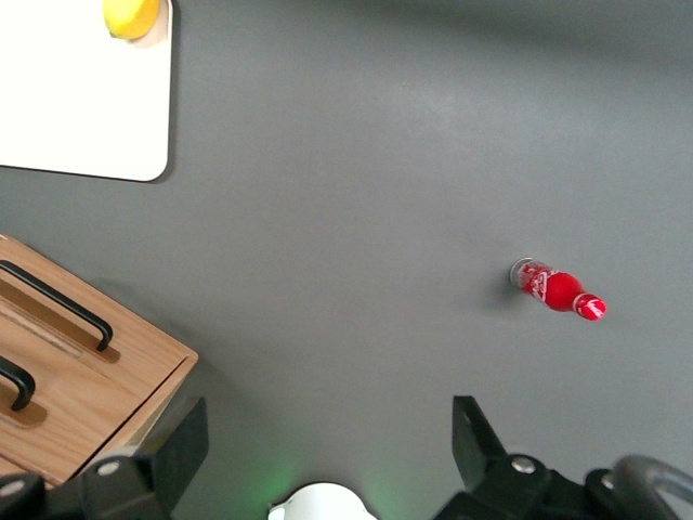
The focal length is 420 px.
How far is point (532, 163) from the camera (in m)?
0.61
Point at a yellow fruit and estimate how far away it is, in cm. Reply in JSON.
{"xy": [128, 18], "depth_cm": 51.7}
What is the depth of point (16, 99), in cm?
57.4
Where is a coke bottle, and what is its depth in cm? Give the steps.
Pixel: (552, 286)
Edge pixels: (551, 308), (565, 273)
Size in the image = √((565 - 551)² + (308 - 273)²) = 38 px
True size ≈ 4.8 cm
Depth = focal length · true size / size in the image = 420 · 4.8 / 38 = 53.1 cm
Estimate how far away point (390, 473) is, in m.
0.70
